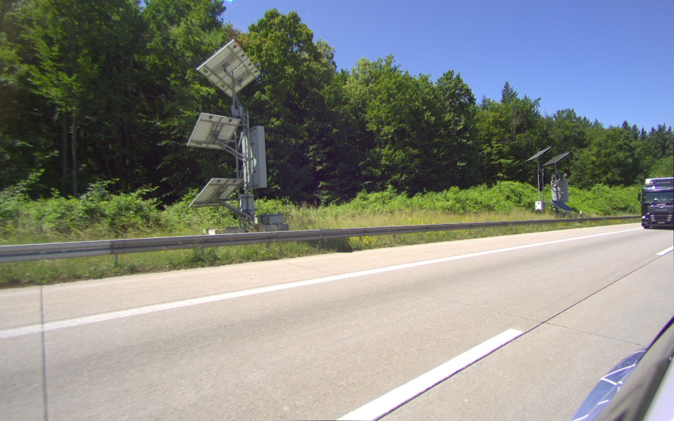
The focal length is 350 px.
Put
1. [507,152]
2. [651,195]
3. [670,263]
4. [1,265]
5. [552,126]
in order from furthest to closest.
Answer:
[552,126] > [507,152] > [651,195] > [670,263] > [1,265]

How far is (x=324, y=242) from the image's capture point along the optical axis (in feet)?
40.8

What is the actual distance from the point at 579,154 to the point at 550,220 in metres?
68.8

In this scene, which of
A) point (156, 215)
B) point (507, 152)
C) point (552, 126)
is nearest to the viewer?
point (156, 215)

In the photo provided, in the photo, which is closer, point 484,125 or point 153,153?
point 153,153

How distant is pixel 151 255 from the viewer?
29.5 feet

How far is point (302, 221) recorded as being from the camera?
16313 millimetres

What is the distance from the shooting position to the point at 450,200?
2552 centimetres

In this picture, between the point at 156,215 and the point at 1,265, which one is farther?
the point at 156,215

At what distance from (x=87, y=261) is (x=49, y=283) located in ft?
3.92

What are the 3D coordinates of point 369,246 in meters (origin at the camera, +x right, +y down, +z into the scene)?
(1.33, 1.40, 12.52)

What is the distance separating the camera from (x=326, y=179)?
4138 centimetres

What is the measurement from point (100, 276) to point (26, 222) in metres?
4.78

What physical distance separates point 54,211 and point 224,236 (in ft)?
20.0

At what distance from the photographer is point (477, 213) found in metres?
26.1

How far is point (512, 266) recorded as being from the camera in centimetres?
864

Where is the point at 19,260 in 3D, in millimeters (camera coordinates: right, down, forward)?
(-5944, 977, 6612)

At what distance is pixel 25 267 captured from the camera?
23.6 ft

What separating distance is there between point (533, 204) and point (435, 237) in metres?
25.9

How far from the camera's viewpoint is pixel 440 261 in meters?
9.64

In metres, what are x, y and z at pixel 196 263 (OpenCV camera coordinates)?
(-3.37, 1.36, 8.64)

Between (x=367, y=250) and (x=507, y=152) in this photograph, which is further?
(x=507, y=152)

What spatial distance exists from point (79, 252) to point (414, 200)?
18.7 meters
